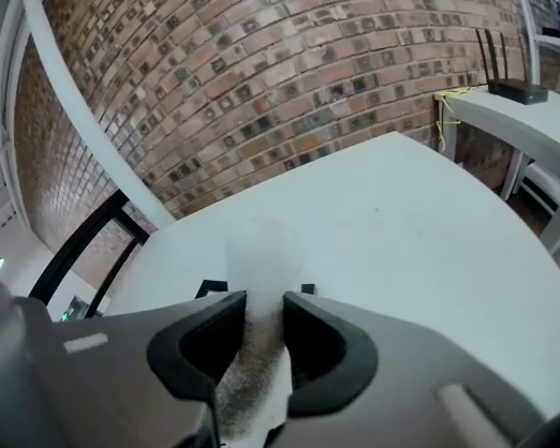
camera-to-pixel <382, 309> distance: 11.8 centimeters.
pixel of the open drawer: Not in the image.
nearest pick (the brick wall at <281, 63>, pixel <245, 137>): The brick wall at <281, 63>.
